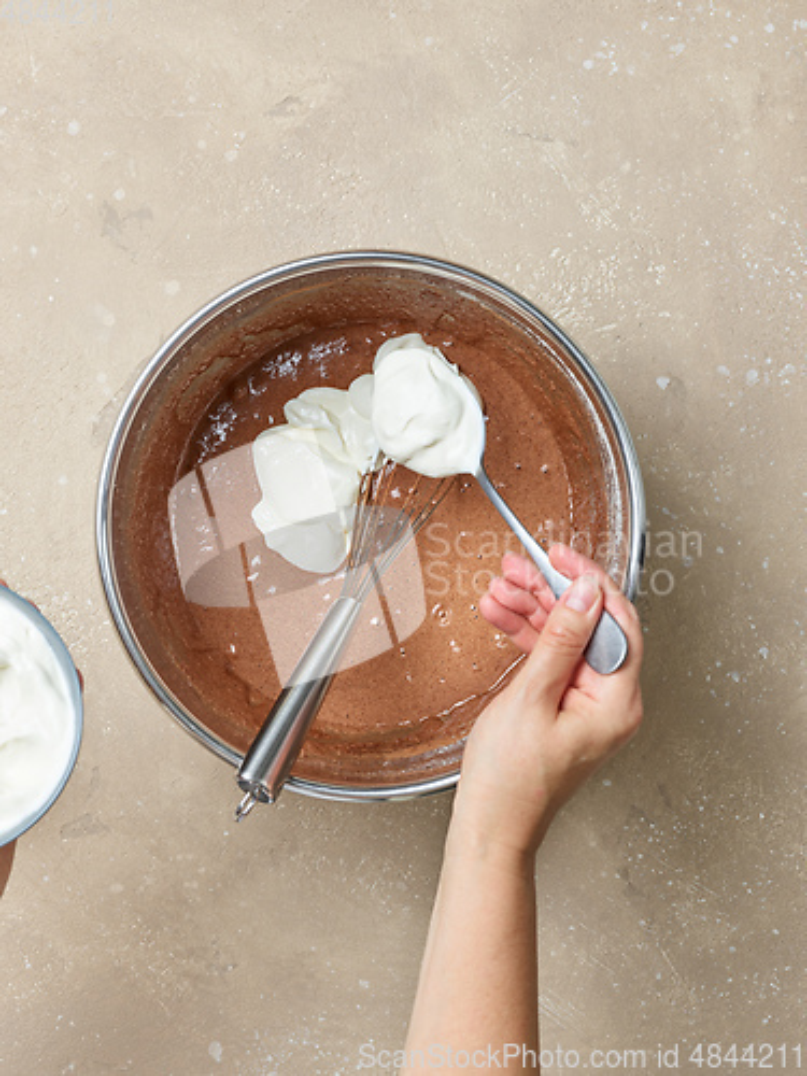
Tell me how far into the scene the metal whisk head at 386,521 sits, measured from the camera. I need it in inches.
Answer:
24.5 in
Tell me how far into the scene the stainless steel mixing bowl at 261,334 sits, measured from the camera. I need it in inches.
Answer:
24.4 in
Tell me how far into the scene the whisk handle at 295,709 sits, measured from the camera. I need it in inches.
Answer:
22.6 in
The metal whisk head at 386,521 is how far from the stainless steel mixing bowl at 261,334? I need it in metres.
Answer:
0.108 m
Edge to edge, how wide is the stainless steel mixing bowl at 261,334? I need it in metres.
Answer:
0.250 m
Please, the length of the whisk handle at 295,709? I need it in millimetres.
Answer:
108 mm
